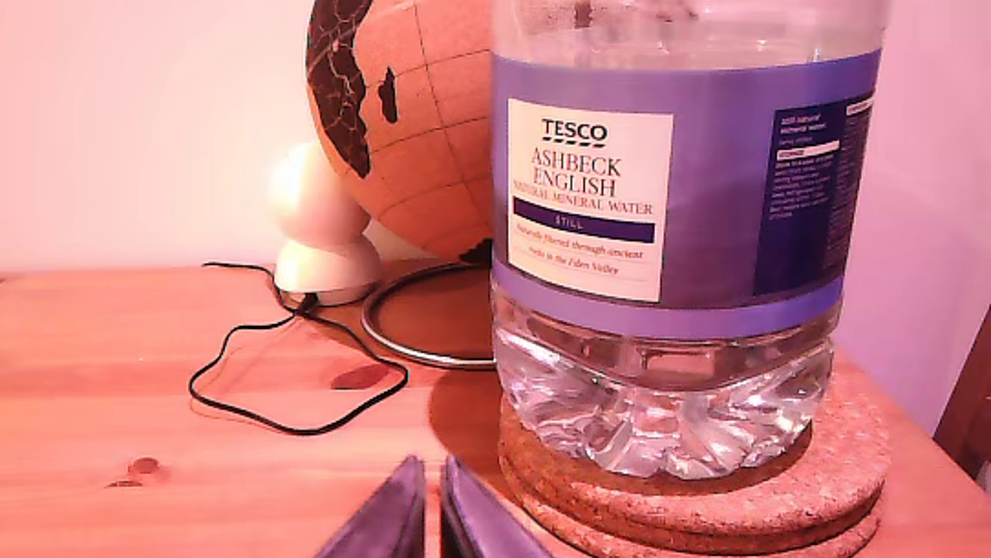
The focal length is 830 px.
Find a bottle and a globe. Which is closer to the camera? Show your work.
Bottle: at (692, 11), depth ≈ 28.2 cm
Globe: at (399, 28), depth ≈ 44.6 cm
Compare the depths: 28.2 < 44.6
Closer to the camera: bottle
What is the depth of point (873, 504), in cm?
37.2
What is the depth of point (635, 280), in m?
0.320
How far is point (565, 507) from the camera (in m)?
0.380
